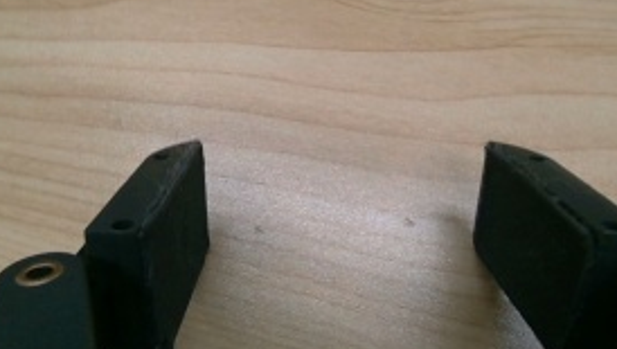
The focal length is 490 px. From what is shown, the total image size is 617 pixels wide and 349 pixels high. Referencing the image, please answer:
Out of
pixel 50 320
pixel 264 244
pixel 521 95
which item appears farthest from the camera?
pixel 521 95

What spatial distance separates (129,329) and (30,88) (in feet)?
0.289

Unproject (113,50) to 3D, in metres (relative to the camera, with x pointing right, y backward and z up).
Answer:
(-0.054, -0.133, 0.034)

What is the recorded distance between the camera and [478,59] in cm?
13.4

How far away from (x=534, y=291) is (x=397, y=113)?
0.199 ft

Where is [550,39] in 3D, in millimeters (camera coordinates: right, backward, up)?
(68, -137, 38)

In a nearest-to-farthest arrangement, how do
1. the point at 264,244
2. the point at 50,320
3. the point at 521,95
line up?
the point at 50,320 → the point at 264,244 → the point at 521,95

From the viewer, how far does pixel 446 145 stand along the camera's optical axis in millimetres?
121

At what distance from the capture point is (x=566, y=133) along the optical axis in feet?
0.404

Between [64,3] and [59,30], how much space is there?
0.011m

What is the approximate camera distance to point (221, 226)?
11.0 cm

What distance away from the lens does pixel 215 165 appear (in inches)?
4.61

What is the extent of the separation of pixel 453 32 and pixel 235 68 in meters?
0.062

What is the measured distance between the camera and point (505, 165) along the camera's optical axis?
0.084 meters

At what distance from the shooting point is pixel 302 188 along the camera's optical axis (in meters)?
0.115

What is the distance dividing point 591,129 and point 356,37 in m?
0.065

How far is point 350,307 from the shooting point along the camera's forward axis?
0.337ft

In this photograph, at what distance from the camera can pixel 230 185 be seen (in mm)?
115

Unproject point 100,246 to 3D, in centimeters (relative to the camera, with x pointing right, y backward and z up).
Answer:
(-2.7, -6.3, -0.9)

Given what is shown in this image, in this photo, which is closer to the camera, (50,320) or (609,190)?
(50,320)

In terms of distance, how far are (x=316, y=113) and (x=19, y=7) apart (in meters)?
0.094

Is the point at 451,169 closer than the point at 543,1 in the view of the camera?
Yes

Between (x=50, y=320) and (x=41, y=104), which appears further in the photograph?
(x=41, y=104)
